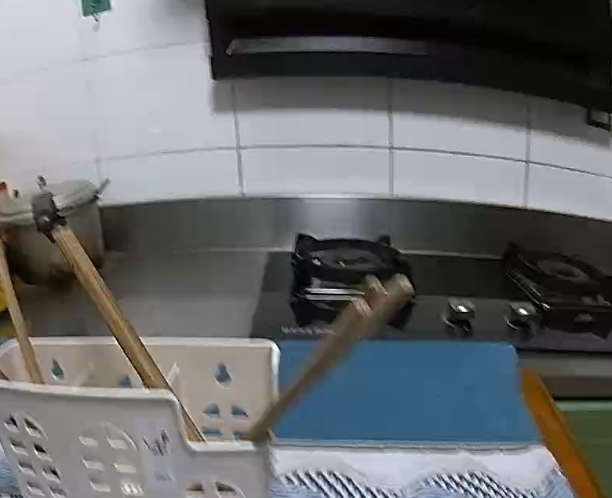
1. which is deeper the point at <127, 298> or the point at <542, 434>
My answer is the point at <127, 298>.
2. which is deeper the point at <110, 256> or the point at <96, 492>
My answer is the point at <110, 256>.
3. which is deeper the point at <575, 270> or the point at <184, 70>
My answer is the point at <184, 70>.
4. How far away from the viewer does the point at <560, 75> sit? (Unit: m)
0.916 m, roughly.
5. How far is the point at <542, 434> located from the point at <184, 70>? (Unit: m)
Best guess: 0.937 m.
